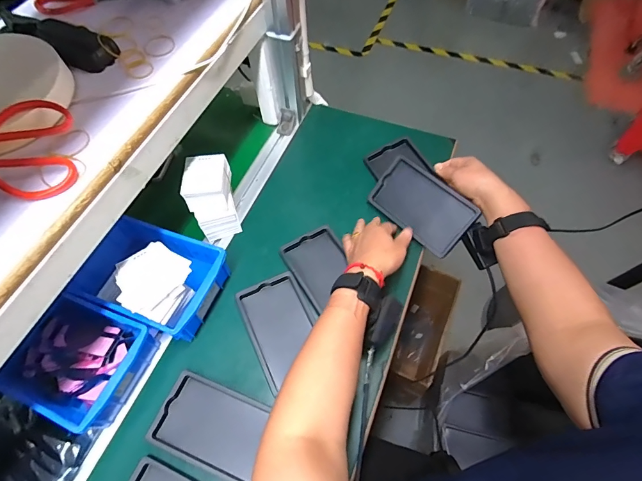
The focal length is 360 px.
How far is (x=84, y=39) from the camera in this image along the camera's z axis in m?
0.439

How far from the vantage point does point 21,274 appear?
315 mm

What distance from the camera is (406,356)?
1098 mm

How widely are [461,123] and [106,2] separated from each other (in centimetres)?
170.4

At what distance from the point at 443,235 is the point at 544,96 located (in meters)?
1.413

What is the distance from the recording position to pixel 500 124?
171.2 cm

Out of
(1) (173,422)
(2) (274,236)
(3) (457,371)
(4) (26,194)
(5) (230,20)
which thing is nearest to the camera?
(4) (26,194)

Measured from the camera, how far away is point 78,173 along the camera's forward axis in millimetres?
361

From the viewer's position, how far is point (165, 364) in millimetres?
486

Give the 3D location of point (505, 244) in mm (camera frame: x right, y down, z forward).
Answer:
(252, 6, 486)

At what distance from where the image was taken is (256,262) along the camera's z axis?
578mm

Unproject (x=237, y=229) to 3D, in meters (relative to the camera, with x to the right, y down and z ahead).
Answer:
(-0.136, -0.017, 0.582)

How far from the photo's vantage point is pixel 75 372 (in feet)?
1.510

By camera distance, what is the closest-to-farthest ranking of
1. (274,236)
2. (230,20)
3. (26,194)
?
(26,194) < (230,20) < (274,236)

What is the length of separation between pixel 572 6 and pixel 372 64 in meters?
1.195

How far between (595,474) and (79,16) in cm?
73.8

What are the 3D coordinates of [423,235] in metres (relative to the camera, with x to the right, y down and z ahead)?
(0.162, -0.007, 0.565)

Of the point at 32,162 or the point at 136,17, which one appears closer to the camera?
the point at 32,162

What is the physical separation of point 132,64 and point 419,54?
68.24 inches

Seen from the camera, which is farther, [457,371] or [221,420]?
[457,371]

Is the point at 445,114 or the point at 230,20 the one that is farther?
the point at 445,114

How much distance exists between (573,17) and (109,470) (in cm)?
278.2

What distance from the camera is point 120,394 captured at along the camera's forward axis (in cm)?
44.1
